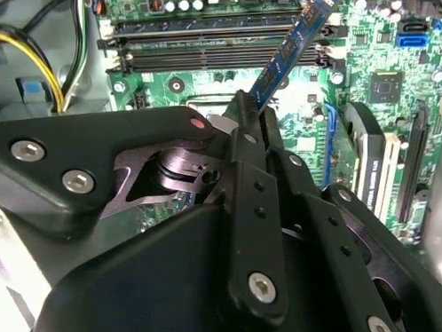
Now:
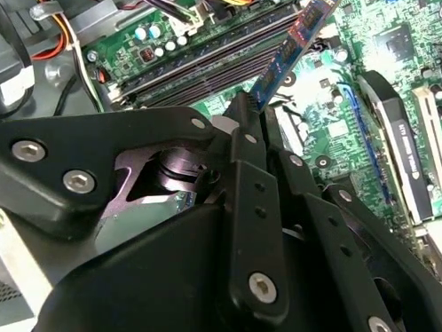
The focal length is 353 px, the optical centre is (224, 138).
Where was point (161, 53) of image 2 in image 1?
[171, 9]
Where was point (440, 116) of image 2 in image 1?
[397, 164]
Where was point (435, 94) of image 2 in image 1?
[401, 143]
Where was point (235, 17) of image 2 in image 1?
[258, 3]
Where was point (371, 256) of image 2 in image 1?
on the gripper
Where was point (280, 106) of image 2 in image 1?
hidden
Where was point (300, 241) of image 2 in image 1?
on the gripper
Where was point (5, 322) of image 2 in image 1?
out of view
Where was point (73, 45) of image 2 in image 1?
out of view
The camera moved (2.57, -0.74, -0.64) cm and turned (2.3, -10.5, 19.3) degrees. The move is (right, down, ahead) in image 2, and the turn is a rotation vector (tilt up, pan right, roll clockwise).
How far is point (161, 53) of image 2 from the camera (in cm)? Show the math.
In image 1: (171, 9)
Lens distortion: small
With the camera's turn undone = (171, 9) rotated by (-2.3, 10.5, -19.3) degrees = (199, 40)
Disparity in x = 199 - 161 = 38 px
Pixels from centre = 199 - 224 = -25 px
Depth = (focal length * move right - pixels from centre * move ahead) / disparity = (353 * 2.57 - (-25) * (-0.64)) / 38 = (907.21 - 16) / 38 = 891.21 / 38 = 23.5 cm
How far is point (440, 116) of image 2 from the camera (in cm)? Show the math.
In image 1: (397, 164)
Lens distortion: small
With the camera's turn undone = (397, 164) rotated by (-2.3, 10.5, -19.3) degrees = (486, 105)
Disparity in x = 486 - 440 = 46 px
Pixels from centre = 486 - 224 = 262 px
Depth = (focal length * move right - pixels from centre * move ahead) / disparity = (353 * 2.57 - 262 * (-0.64)) / 46 = (907.21 - (-167.68)) / 46 = 1074.89 / 46 = 23.4 cm
